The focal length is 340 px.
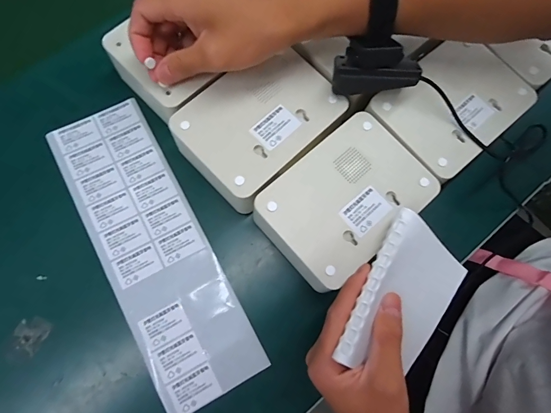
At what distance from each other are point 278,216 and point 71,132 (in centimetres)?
23.6

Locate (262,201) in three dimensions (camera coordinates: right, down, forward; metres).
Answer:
(-0.011, -0.004, 0.289)

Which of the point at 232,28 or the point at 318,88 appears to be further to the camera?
the point at 318,88

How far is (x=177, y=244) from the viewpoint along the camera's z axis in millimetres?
328

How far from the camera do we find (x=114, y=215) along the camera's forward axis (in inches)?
13.05

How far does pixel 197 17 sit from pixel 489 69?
0.917 ft

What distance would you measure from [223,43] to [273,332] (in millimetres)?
249

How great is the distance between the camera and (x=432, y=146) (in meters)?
0.31

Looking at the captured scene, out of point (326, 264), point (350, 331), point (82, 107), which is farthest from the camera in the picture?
point (82, 107)

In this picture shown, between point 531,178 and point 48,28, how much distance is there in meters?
0.65

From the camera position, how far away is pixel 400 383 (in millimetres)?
238

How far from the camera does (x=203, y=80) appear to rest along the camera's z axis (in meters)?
0.31

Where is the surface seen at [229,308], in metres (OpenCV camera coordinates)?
(-0.043, 0.095, 0.316)

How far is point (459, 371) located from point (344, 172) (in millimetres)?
320

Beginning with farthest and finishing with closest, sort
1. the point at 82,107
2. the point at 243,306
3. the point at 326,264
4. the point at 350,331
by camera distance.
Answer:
1. the point at 82,107
2. the point at 243,306
3. the point at 326,264
4. the point at 350,331

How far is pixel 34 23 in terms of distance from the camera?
47.3 centimetres

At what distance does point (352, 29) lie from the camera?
0.27m

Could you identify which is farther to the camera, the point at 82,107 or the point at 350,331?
the point at 82,107

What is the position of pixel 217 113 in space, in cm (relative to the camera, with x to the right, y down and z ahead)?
(-5.2, -8.4, 30.8)

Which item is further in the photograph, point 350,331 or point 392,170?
point 392,170

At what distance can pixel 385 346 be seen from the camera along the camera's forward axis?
24.7 cm

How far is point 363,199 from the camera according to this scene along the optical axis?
0.29m

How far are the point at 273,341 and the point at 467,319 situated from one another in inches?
11.61
